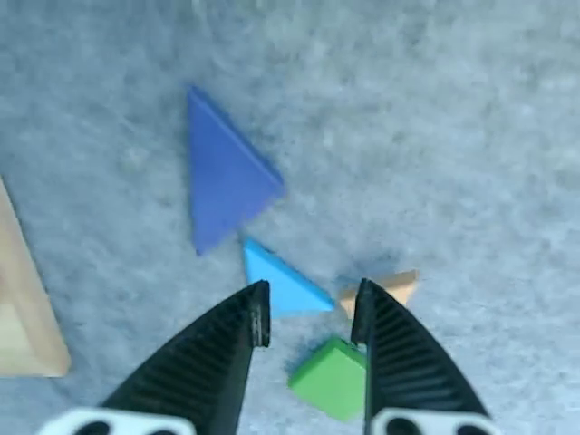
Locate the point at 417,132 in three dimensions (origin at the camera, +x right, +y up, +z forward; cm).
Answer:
(4.2, 3.1, 14.7)

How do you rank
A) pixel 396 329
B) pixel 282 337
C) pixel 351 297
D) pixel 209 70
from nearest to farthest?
pixel 396 329 < pixel 209 70 < pixel 351 297 < pixel 282 337

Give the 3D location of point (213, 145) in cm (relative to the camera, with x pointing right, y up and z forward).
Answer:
(-3.1, 2.5, 14.3)

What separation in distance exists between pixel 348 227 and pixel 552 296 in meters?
0.09

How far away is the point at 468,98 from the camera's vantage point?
0.14 m

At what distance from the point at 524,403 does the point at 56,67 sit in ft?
0.83

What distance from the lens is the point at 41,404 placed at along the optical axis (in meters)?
0.22

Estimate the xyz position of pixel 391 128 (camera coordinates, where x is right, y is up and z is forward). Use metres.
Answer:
(0.033, 0.032, 0.147)

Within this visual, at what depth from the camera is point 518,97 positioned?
141mm

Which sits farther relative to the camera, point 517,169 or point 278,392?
point 278,392

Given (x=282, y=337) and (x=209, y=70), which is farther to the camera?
(x=282, y=337)

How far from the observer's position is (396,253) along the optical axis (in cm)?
17.0

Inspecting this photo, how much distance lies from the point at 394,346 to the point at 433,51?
96mm

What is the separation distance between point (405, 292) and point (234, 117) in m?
0.09

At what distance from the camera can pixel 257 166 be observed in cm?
14.6

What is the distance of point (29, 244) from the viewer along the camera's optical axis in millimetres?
174

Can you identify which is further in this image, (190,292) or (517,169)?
(190,292)

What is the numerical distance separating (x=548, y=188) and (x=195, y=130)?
0.13 m

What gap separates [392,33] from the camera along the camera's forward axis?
5.27 inches

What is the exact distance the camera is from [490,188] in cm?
15.5

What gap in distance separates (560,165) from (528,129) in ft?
0.06

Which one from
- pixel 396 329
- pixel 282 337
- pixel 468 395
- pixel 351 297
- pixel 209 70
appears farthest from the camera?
pixel 282 337

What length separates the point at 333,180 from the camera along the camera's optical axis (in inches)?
6.16
